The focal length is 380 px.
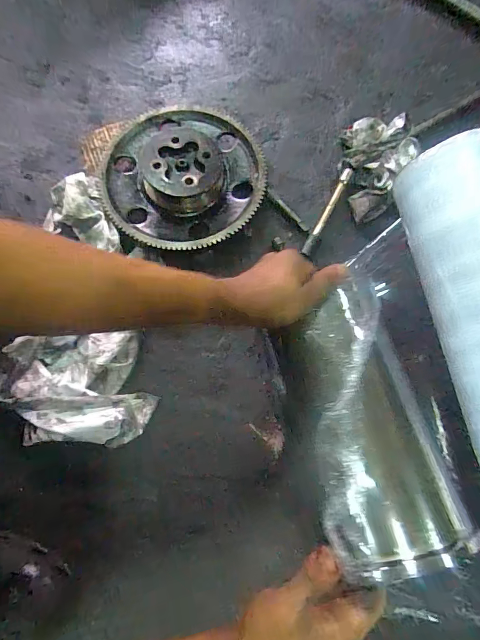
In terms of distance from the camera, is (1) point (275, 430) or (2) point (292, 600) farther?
(1) point (275, 430)

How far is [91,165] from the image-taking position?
63.0 cm

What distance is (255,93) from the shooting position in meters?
0.68

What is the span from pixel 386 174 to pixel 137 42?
53.4 centimetres

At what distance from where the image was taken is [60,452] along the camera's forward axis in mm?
515

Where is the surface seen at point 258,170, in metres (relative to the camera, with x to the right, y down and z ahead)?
(0.029, -0.235, 0.590)

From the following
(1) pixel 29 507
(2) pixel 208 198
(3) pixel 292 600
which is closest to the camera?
(3) pixel 292 600

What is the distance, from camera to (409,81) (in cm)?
69.2

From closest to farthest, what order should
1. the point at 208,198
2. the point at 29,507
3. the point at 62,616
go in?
the point at 62,616, the point at 29,507, the point at 208,198

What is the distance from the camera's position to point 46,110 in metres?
0.69

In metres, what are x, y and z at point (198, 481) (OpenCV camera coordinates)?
(-0.057, 0.223, 0.522)

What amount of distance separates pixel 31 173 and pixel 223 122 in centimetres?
34.1

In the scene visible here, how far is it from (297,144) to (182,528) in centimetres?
64.0

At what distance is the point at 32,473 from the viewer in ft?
1.62

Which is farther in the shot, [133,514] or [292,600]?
[133,514]

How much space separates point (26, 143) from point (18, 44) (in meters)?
0.38

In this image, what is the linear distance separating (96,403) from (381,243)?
0.43m

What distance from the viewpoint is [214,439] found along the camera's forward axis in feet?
1.78

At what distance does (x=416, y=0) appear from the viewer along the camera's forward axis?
72.9 centimetres

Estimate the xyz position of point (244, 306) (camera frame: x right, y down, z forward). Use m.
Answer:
(0.003, -0.011, 0.324)

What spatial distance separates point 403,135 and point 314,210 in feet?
0.60

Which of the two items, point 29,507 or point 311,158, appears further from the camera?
point 311,158

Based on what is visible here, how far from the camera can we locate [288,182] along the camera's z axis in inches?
25.81
